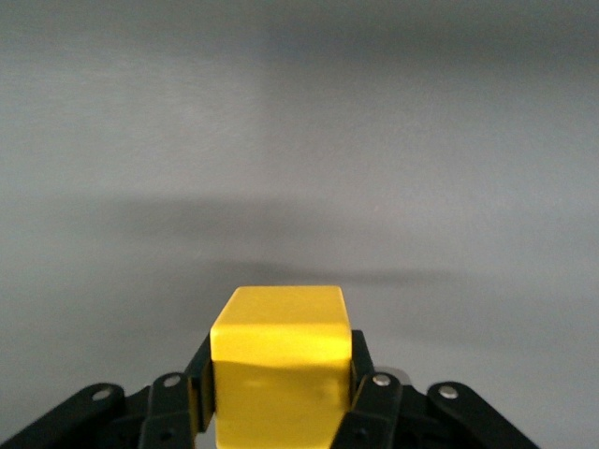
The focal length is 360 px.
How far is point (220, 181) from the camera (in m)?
0.268
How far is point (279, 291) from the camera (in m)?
0.159
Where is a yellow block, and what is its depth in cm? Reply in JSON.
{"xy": [279, 339], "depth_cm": 12.1}
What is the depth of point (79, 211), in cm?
28.0
